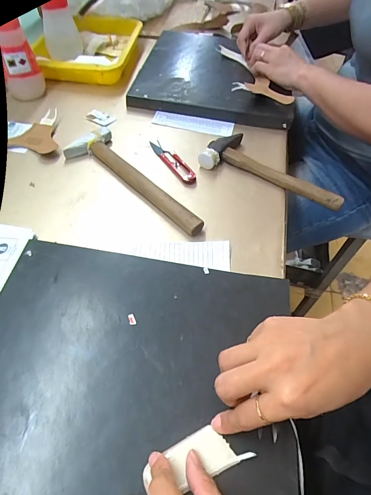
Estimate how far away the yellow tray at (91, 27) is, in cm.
67.8
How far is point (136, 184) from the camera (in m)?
0.448
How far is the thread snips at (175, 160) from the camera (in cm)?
50.2
